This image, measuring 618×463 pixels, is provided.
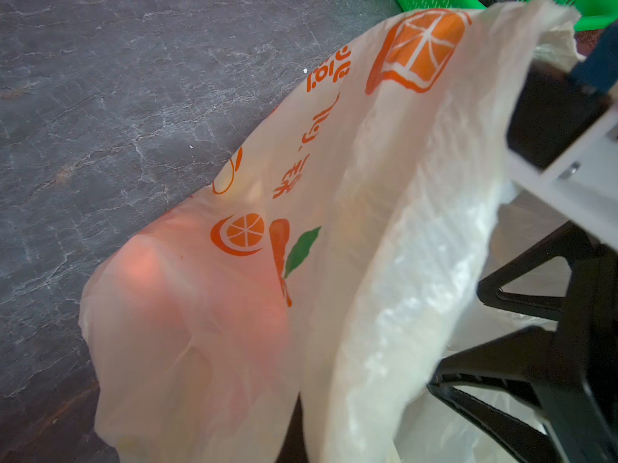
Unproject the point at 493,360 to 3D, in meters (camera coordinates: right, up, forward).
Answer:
(0.074, -0.048, 0.101)

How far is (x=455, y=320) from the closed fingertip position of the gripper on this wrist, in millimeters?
54

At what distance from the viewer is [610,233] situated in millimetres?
75

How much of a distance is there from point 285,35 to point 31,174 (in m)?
0.308

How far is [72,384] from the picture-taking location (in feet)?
0.641

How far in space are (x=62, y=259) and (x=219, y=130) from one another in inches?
6.80

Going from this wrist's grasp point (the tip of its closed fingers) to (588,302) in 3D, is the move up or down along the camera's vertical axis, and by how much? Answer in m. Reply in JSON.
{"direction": "up", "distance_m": 0.027}

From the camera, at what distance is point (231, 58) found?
1.045 ft

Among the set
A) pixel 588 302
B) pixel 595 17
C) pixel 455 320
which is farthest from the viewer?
pixel 595 17

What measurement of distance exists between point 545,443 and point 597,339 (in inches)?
2.33

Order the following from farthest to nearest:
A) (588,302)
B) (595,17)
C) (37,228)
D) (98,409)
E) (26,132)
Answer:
(595,17) > (26,132) > (37,228) > (98,409) > (588,302)

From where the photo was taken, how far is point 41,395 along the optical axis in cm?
19.1

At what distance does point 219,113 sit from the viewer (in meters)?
0.290

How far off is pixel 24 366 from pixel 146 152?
18.0 cm

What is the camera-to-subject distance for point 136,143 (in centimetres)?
26.4

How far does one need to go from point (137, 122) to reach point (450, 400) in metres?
0.339

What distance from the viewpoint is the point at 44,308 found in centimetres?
20.8

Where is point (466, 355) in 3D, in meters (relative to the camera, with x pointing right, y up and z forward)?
(0.072, -0.053, 0.117)

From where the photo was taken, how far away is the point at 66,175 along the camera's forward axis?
24.3cm

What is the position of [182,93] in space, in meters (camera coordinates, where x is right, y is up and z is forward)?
(-0.138, 0.141, 0.291)

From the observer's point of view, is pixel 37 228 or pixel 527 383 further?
pixel 37 228

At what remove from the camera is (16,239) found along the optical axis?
22.1cm

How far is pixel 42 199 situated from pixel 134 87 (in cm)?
13.5

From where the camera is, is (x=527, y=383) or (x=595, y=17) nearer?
(x=527, y=383)

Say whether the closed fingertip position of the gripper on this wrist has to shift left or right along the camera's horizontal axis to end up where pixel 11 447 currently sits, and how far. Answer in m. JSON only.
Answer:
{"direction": "left", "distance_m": 0.198}

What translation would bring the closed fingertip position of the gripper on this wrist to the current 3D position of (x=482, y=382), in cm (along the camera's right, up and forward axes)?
(7.0, -0.9, 1.2)

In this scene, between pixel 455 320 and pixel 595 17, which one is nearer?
pixel 455 320
